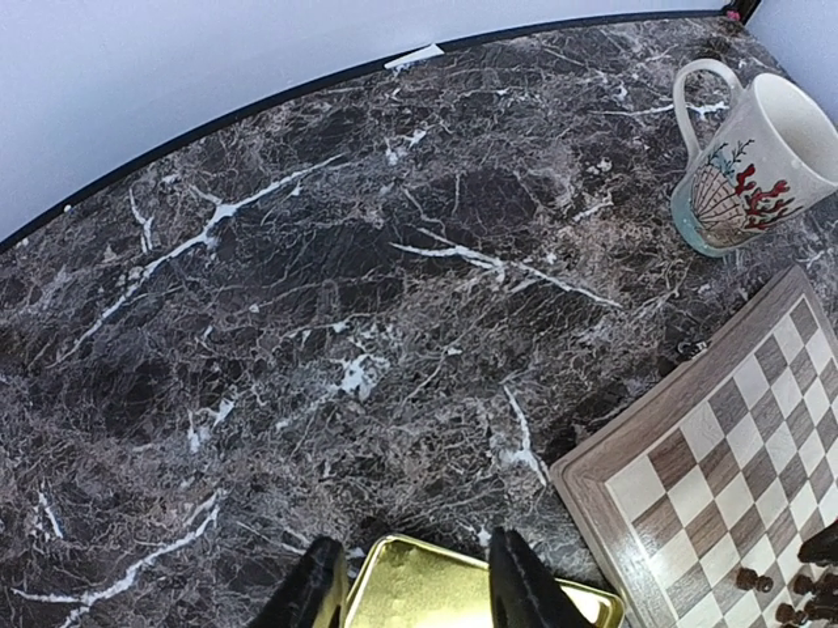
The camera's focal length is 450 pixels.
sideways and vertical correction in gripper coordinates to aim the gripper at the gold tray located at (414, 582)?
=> Right: 0.001 metres; down: 0.160 metres
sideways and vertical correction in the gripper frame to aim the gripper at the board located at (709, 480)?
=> Right: 0.194 metres; down: 0.108 metres
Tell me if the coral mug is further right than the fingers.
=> Yes
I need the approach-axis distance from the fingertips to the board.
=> 0.110 metres
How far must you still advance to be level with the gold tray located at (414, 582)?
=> 0.092 metres
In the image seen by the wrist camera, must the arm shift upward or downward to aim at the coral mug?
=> Up
